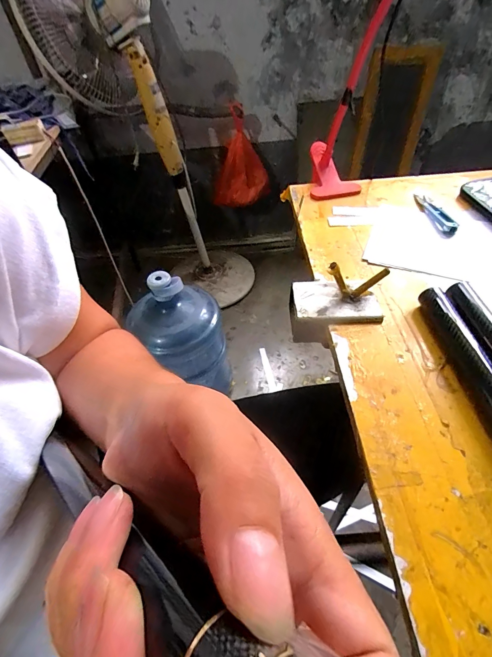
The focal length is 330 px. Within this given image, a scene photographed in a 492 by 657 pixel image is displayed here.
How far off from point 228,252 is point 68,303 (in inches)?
51.52

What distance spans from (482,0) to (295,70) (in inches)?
23.94

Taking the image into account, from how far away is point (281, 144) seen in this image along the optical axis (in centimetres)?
132.5

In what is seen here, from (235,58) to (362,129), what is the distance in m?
0.566

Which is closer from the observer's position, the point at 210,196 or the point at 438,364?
the point at 438,364

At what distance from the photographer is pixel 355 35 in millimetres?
1119

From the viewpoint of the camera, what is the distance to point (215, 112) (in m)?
1.217

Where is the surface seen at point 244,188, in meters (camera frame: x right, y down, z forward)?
(-0.004, -0.580, 1.349)

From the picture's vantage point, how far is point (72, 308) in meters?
0.259

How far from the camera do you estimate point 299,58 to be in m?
1.153

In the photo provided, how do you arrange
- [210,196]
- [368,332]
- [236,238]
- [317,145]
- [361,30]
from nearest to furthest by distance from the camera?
[368,332] < [317,145] < [361,30] < [210,196] < [236,238]

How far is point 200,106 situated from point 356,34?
0.589 m

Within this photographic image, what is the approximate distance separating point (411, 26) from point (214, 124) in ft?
2.522

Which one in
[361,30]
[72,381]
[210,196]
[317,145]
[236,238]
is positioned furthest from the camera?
[236,238]

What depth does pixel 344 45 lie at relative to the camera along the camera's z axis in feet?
3.713

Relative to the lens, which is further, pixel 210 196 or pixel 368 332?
pixel 210 196

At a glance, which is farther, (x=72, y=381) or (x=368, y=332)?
(x=368, y=332)

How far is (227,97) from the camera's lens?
118.7 centimetres

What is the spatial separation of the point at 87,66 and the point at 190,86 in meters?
0.410

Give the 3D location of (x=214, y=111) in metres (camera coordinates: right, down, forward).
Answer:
(-0.117, -0.811, 1.217)

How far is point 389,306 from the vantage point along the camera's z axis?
0.321 metres

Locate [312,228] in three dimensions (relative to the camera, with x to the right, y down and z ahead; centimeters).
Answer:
(8.6, -12.9, 42.0)

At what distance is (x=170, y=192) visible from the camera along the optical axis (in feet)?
4.751
